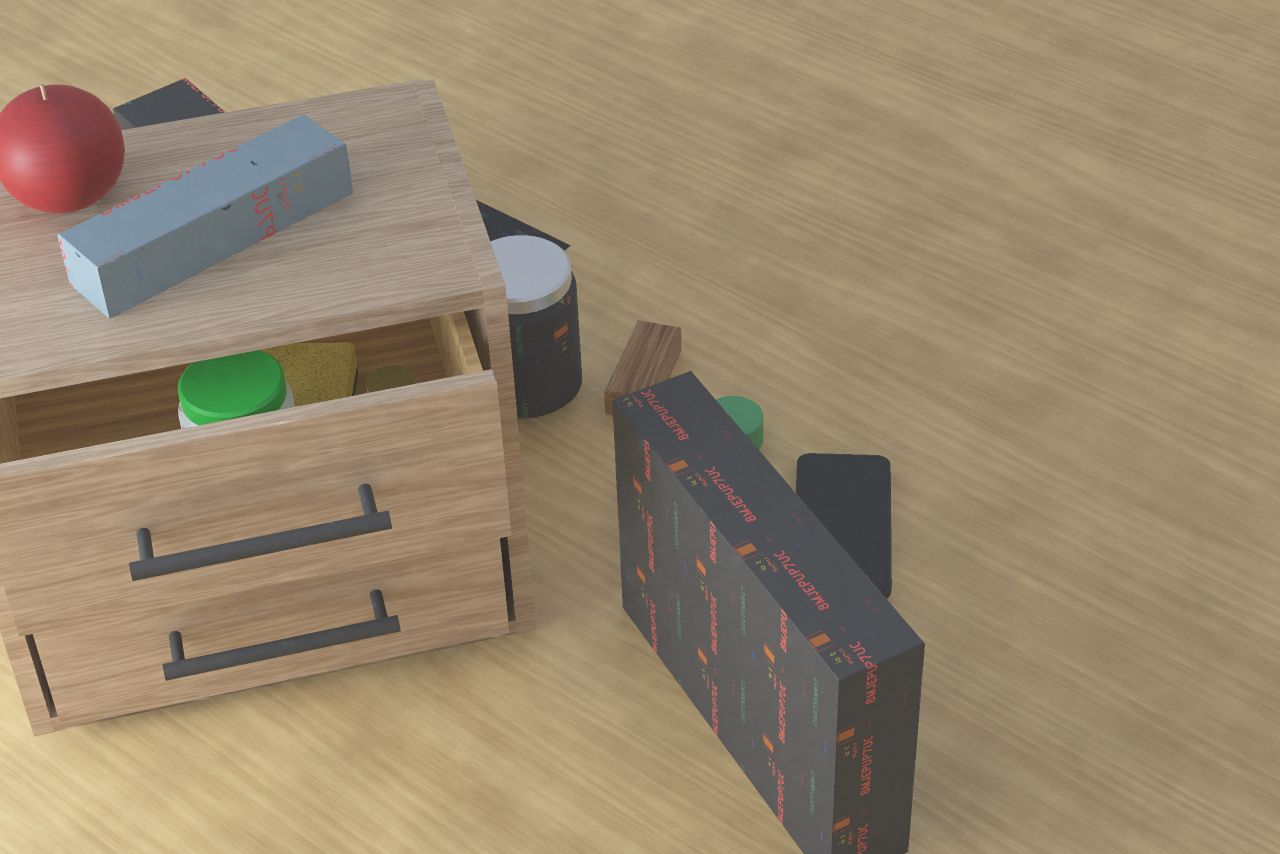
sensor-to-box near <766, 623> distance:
135 cm
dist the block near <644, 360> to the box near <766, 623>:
43 cm
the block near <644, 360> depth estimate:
174 cm
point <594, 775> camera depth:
148 cm
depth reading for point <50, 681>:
148 cm
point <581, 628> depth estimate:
158 cm
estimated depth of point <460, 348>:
140 cm
